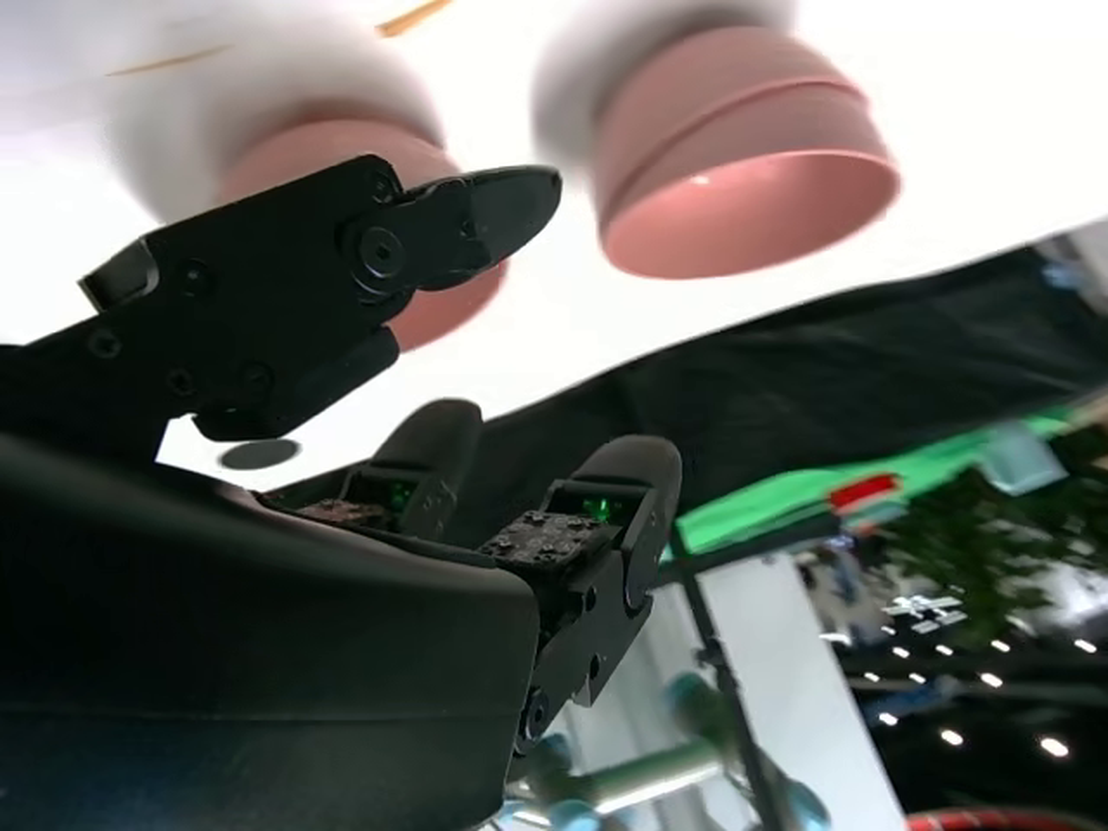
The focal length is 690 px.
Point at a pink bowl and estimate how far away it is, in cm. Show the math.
Pixel: (729, 146)
Endpoints: (594, 197), (867, 106)
Size in pixels = √((867 − 594)² + (197 − 106)²) = 288 px
Actual size ≈ 10.7 cm
Distance from the camera = focal length × actual size / size in pixels = 690 × 10.7 / 288 = 25.6 cm
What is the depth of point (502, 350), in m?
0.456
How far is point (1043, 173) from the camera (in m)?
0.503
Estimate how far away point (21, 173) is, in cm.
22.0
